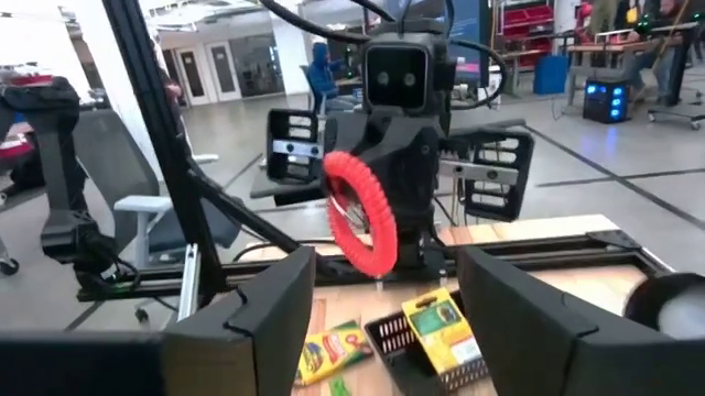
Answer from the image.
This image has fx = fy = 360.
### whether the spot at pixel (578, 162) is farther from the viewer than the yellow-and-green packet near (436, 337)
(Y/N)
Y.

### How far is the spot at pixel (557, 55) from me, looking through this camera (feet)? Roughly is fine.
17 feet, roughly.

### Camera-to-spot at pixel (372, 304) range (feet)? Roughly is fine.
I'd say 2 feet.

### which one closer to camera, the spot at pixel (153, 174) or the spot at pixel (33, 224)?
The nearer one is the spot at pixel (153, 174).

### Who's closer to the camera, the spot at pixel (483, 326) or the spot at pixel (464, 166)?
The spot at pixel (483, 326) is nearer.

### How much distance lies between the yellow-and-green packet near (436, 337) and the spot at pixel (153, 174), point to point (feet)? Roughly is fine.
6 feet

